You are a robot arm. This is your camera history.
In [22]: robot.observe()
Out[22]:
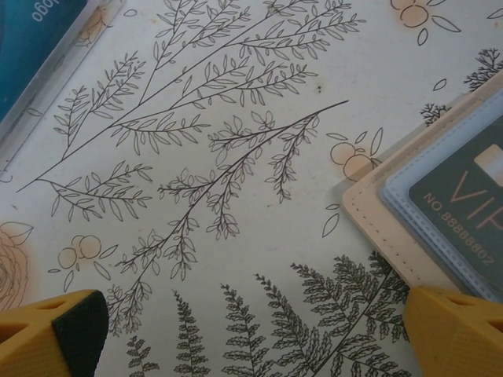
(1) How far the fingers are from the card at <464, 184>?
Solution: about 0.072 meters
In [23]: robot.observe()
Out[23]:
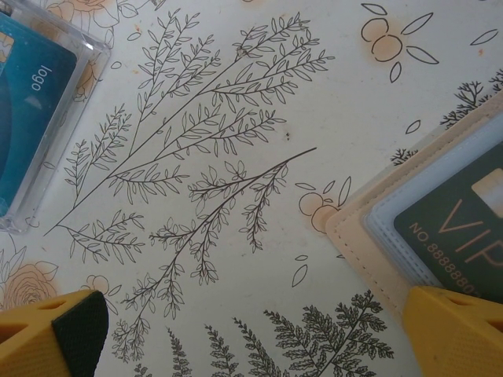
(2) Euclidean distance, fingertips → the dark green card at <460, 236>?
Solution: about 0.062 meters
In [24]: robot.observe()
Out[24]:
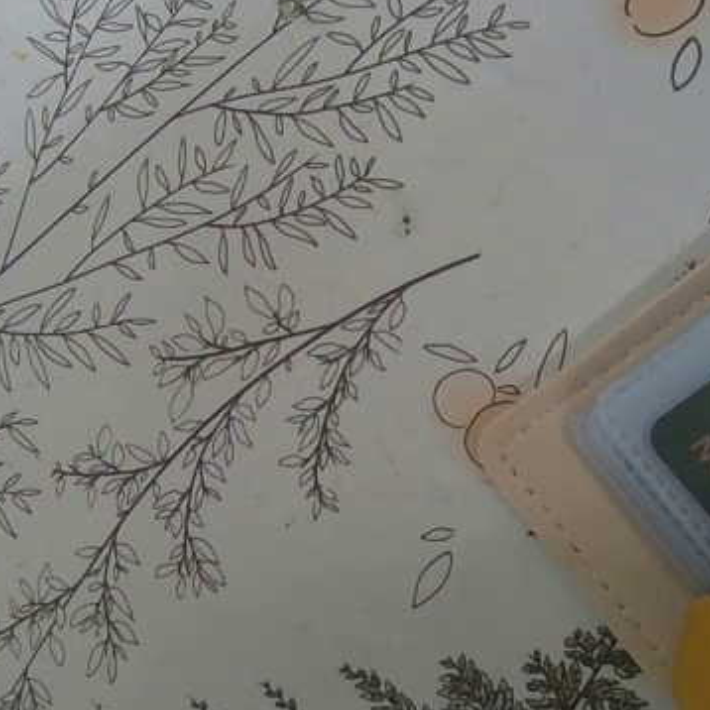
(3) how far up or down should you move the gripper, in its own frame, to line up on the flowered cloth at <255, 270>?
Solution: up by 0.031 meters
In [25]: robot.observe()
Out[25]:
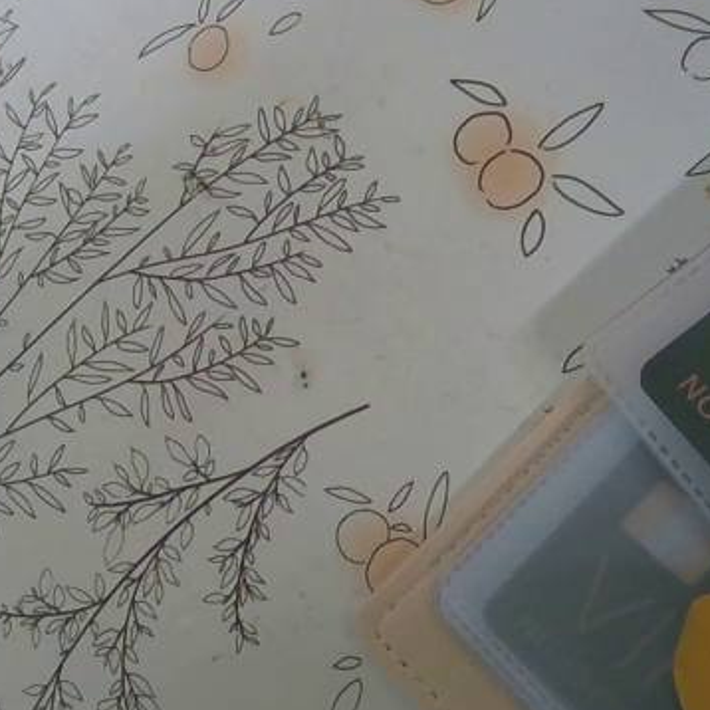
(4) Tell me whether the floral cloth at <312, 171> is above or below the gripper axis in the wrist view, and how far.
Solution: up by 0.043 meters
